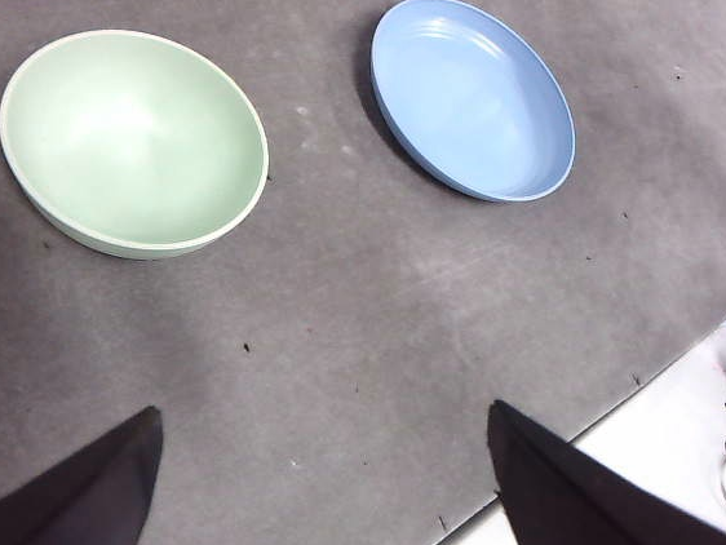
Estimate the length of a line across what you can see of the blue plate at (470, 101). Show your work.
Real size ≈ 19.9 cm
Edge pixels: (384, 15), (556, 187)
Size in the image = √((556 − 384)² + (187 − 15)²) = 243 px
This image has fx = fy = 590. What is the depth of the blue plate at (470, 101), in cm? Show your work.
Distance = focal length × real size / size in the image = 590 × 19.9 / 243 = 48.3 cm
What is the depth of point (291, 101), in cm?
43.8
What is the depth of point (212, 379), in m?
0.335
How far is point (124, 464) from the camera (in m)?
0.102
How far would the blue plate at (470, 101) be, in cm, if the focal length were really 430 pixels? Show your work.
Distance = focal length × real size / size in the image = 430 × 19.9 / 243 = 35.2 cm
